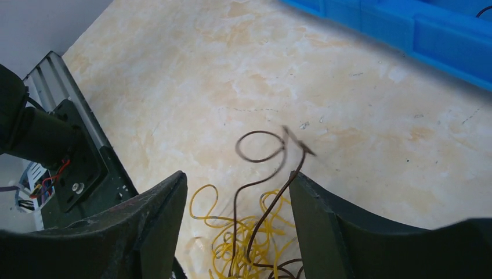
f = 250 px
would 4.5 centimeters of forward travel leave the gripper short of the three-compartment blue bin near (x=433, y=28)
Write 1 for yes and 0 for no.
1
Is the three-compartment blue bin located on the left relative to the gripper in this image? Write 1 for yes and 0 for no.
0
